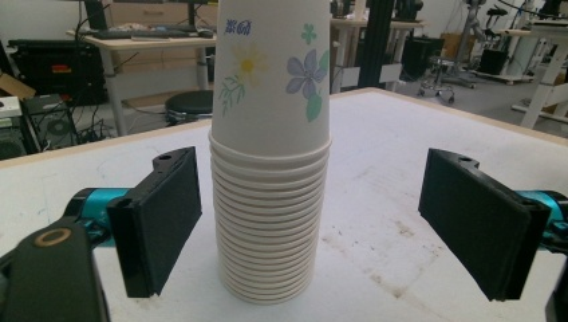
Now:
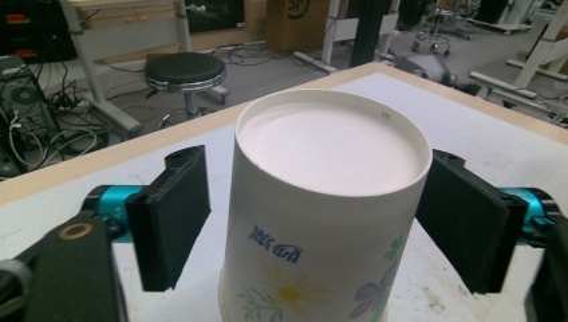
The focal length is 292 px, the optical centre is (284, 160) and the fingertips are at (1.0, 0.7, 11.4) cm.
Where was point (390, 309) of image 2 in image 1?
[364, 232]
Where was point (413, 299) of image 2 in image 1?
[385, 228]
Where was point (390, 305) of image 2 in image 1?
[364, 230]
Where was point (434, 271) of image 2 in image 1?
[407, 212]
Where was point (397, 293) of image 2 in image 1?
[371, 223]
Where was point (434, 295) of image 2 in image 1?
[405, 226]
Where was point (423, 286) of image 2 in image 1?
[396, 220]
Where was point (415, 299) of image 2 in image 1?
[388, 228]
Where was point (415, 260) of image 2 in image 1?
[391, 205]
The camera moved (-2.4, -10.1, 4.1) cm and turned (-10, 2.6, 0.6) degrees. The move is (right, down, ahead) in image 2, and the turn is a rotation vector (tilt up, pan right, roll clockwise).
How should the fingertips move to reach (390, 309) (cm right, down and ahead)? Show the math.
Match in image 1: (364, 232)
Lens distortion: small
Corrected for the turn = (364, 232) rotated by (10, -2.6, -0.6) degrees = (348, 178)
Disparity in y = 178 - 309 = -131 px
Pixels from centre = 178 - 160 = 18 px
Depth = (focal length × move down - pixels from centre × move ahead) / disparity = (292 × (-10.1) - 18 × 4.1) / (-131) = (-2949.2 - 73.8) / (-131) = -3023 / (-131) = 23.1 cm
Right of the camera = (x - centre x) × depth / focal length = (390 - 284) × 23.1 / 292 = 8.4 cm
Down from the camera = (y - centre y) × depth / focal length = (309 - 160) × 23.1 / 292 = 11.8 cm
From the fingertips = (right, down, depth) - fingertips = (8.4, 11.8, 23.1) - (1.0, 0.7, 11.4) = (7.4, 11.1, 11.7) cm
If I closed now, would that point be between the fingertips? no
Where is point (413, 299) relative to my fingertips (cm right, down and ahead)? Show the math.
Match in image 1: (385, 228)
Lens distortion: small
Corrected for the turn = (385, 228) rotated by (10, -2.6, -0.6) degrees = (369, 174)
Disparity in y = 174 - 299 = -125 px
Pixels from centre = 174 - 160 = 14 px
Depth = (focal length × move down - pixels from centre × move ahead) / disparity = (292 × (-10.1) - 14 × 4.1) / (-125) = (-2949.2 - 57.4) / (-125) = -3006.6 / (-125) = 24.1 cm
Right of the camera ≈ 10.8 cm
Down from the camera ≈ 11.6 cm
From the fingertips = (right, down, depth) - fingertips = (10.8, 11.6, 24.1) - (1.0, 0.7, 11.4) = (9.8, 10.9, 12.7) cm
If I closed now, would that point be between the fingertips? no
